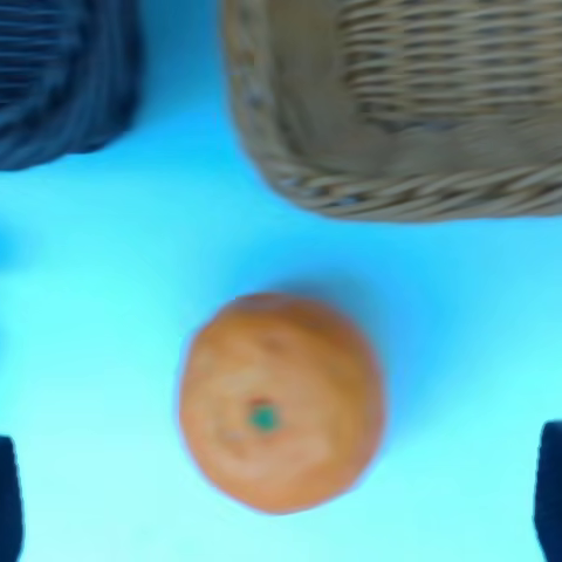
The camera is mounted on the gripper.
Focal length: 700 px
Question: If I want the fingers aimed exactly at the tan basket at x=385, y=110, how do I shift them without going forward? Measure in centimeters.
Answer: 4.6 centimeters to the right, then 3.4 centimeters up

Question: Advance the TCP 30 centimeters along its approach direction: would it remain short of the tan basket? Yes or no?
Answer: No

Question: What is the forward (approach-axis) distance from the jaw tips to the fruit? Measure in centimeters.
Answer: Approximately 9.7 centimeters

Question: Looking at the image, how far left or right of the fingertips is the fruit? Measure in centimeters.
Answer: 0.5 centimeters to the right

